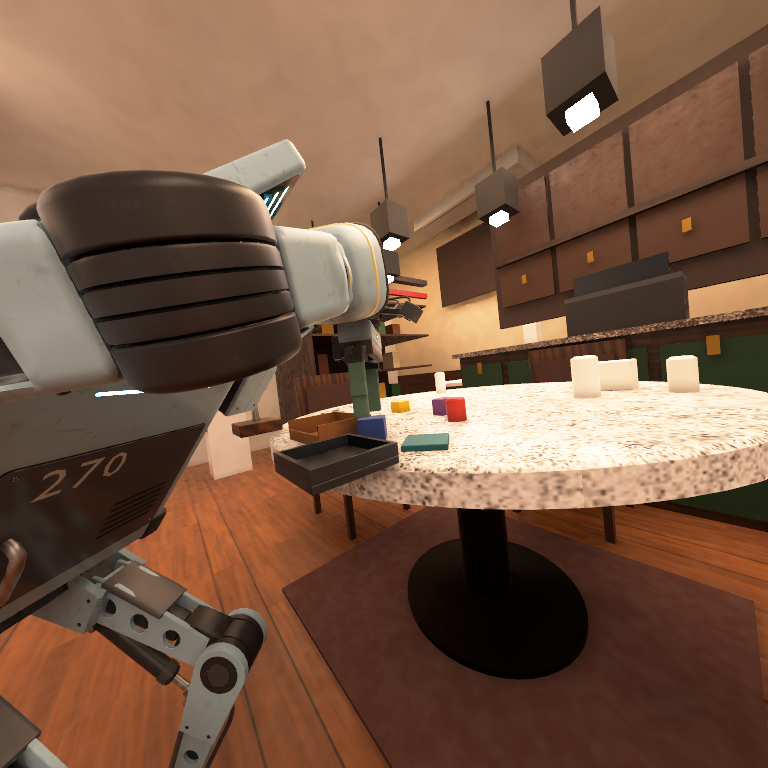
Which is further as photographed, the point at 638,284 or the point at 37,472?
the point at 638,284

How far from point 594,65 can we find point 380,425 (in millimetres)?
2061

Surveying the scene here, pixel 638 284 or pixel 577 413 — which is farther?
pixel 638 284

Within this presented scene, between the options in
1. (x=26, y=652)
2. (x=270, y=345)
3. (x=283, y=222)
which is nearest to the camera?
(x=270, y=345)

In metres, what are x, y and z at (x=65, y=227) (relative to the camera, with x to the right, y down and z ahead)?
(-0.123, -0.060, 0.106)

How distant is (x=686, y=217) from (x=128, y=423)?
9.712ft

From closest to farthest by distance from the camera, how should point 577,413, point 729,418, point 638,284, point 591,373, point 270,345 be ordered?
point 270,345 < point 729,418 < point 577,413 < point 591,373 < point 638,284

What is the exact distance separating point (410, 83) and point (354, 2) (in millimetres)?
654

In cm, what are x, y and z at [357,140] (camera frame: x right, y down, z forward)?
(-26.0, -238.8, 270.0)

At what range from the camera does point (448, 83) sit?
2.256 metres

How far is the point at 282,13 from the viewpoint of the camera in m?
1.719

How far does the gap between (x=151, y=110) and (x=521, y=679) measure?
4.029 metres

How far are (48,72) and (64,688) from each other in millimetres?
3510

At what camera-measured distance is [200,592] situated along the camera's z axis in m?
1.279

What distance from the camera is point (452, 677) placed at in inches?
31.44

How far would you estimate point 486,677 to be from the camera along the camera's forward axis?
0.789m

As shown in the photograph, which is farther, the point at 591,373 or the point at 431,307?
the point at 431,307

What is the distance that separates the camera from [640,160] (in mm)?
1939

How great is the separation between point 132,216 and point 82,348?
0.067 m

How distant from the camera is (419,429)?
2.186 feet

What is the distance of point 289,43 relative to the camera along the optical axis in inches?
73.77

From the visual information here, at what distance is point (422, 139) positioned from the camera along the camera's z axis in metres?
2.774

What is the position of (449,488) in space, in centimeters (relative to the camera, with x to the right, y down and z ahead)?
(9.3, 14.9, 39.2)
